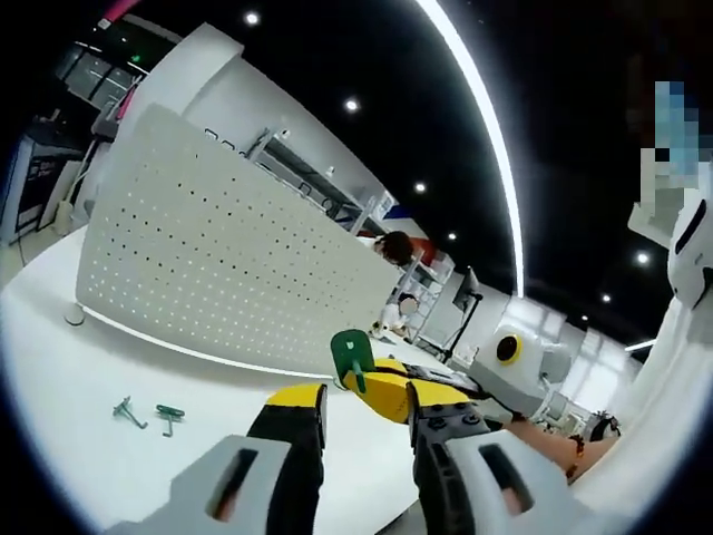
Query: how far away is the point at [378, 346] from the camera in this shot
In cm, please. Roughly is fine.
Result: approx. 135 centimeters
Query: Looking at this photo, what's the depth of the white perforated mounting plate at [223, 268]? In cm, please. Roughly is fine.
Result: approx. 35 centimeters
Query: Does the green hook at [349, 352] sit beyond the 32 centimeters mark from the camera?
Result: no
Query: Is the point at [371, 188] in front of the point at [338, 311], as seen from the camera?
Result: no
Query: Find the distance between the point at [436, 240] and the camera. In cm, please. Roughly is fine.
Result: approx. 527 centimeters
